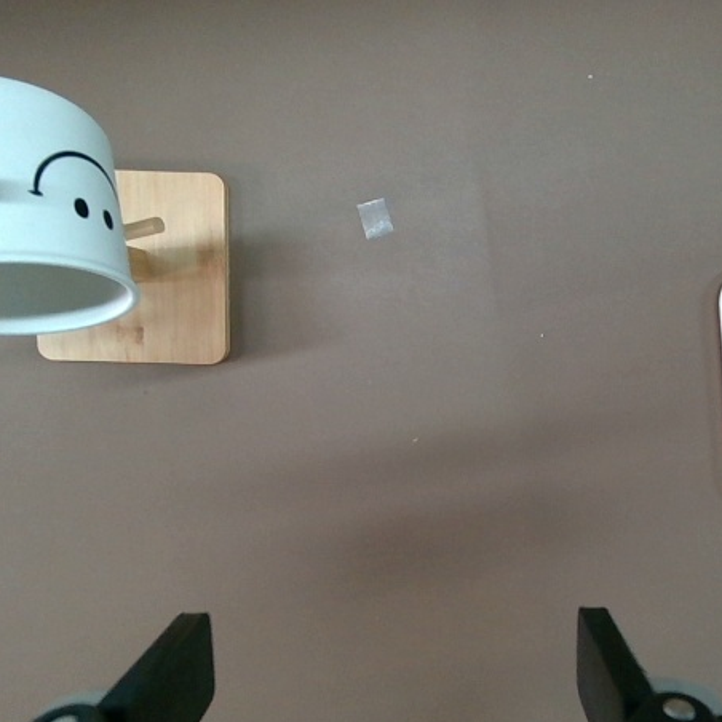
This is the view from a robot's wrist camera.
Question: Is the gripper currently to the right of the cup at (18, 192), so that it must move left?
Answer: Yes.

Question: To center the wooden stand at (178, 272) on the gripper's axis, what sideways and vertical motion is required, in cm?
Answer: Left 20.9 cm, up 13.0 cm.

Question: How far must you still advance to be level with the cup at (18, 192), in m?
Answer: 0.095 m.

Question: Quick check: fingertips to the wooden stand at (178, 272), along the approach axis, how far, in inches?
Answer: 14.4 in.

